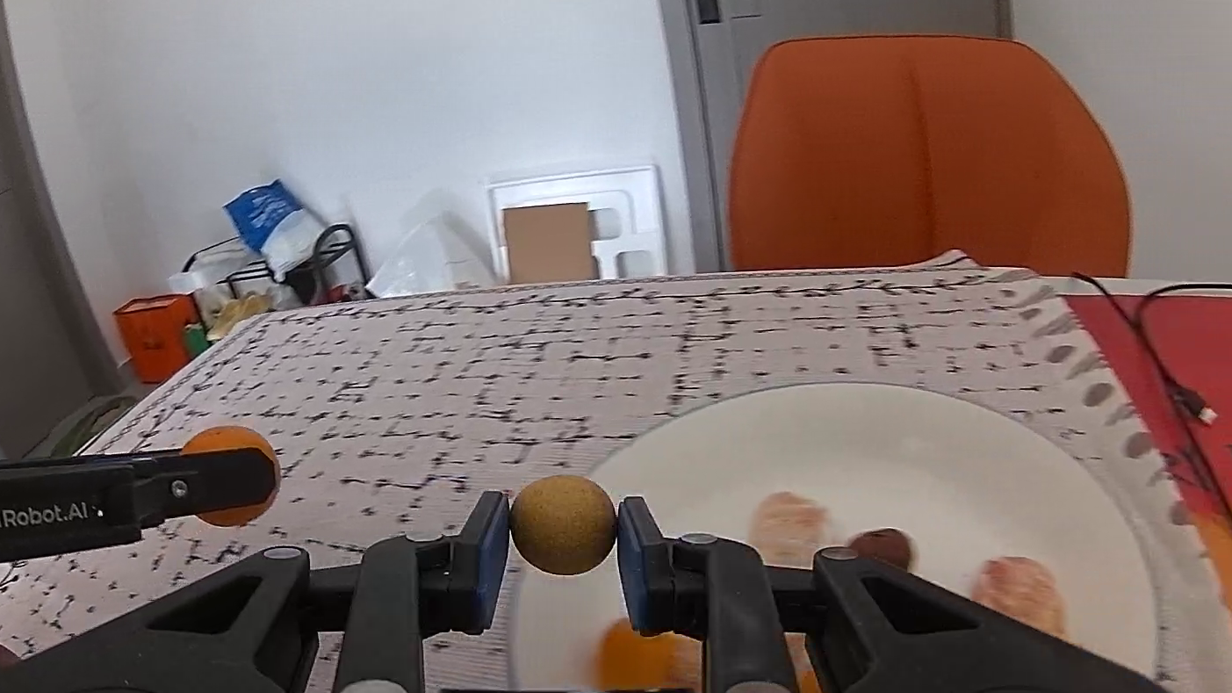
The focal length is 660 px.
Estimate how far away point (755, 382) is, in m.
0.330
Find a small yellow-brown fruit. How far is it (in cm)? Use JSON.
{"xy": [560, 518], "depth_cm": 12.4}
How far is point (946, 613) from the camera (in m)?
0.069
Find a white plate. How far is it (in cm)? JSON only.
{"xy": [976, 487], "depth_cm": 20.4}
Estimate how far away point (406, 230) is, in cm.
188.0
